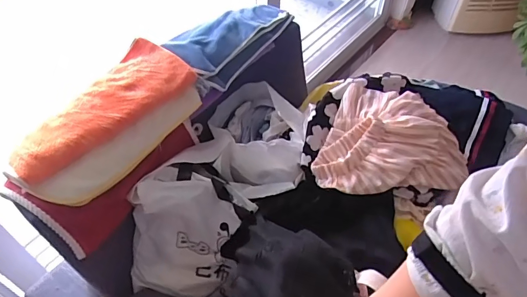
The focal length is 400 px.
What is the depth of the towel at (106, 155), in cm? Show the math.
Opposite edges: (12, 181), (200, 97)
True span ≈ 40.0 cm
Span in the image = √((200 - 12)² + (181 - 97)²) = 206 px
Distance = focal length × true span / span in the image = 400 × 40.0 / 206 = 77.7 cm
